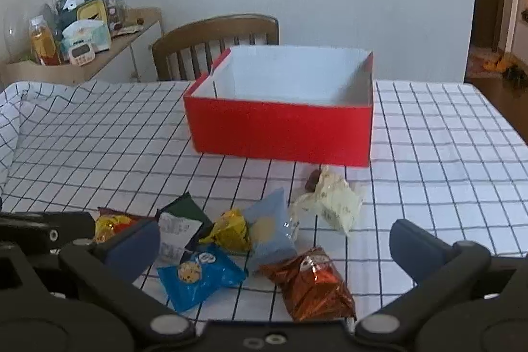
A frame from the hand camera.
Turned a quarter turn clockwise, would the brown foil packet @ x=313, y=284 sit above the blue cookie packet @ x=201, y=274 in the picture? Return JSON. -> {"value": "no"}
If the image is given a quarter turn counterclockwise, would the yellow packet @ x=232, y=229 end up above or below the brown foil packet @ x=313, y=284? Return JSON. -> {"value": "below"}
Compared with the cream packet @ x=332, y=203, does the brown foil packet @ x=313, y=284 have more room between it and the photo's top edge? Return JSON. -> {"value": "yes"}
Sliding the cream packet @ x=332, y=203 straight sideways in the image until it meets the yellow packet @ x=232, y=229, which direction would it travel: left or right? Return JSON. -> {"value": "left"}
